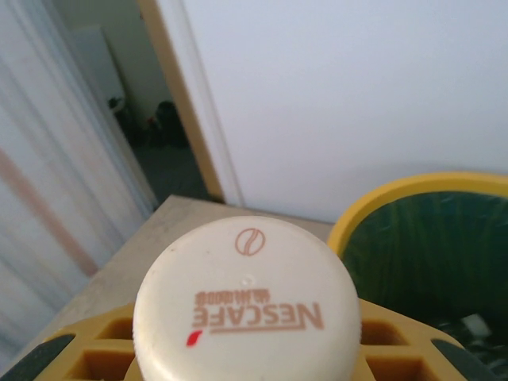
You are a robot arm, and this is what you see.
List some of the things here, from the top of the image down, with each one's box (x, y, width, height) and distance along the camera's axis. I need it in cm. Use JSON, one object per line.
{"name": "white curtain", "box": [0, 0, 156, 368], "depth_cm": 78.0}
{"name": "yellow trash bin", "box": [328, 172, 180, 165], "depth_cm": 40.3}

